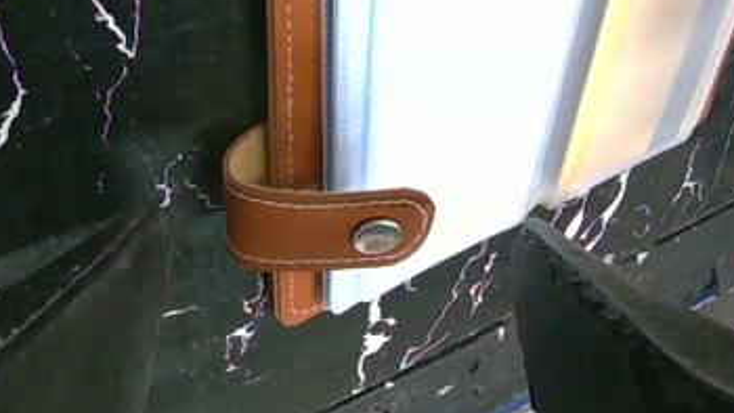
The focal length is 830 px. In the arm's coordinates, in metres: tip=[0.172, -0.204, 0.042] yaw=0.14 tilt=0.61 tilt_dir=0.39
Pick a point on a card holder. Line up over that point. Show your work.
Card holder: pixel (298, 231)
Spot straight below the gripper: (324, 214)
Gap right in the image ≈ -0.005 m
Gap up in the image ≈ -0.003 m
Image right, in the arm's axes = (cos(yaw), sin(yaw)) = (cos(0.14), sin(0.14)) = (0.990, 0.140)
Image up, in the arm's axes = (-sin(yaw), cos(yaw)) = (-0.140, 0.990)
Move = gap right × image right + gap up × image up = -0.005 × (0.990, 0.140) + (-0.003) × (-0.140, 0.990) = (-0.005, -0.004) m
Goal = tip + move = (0.172, -0.204) + (-0.005, -0.004) = (0.167, -0.208) m
Distance to move = √((-0.005)² + (-0.004)²) = 0.006 m
Lined up already (within 0.02 m)? 0.006 < 0.02, so yes
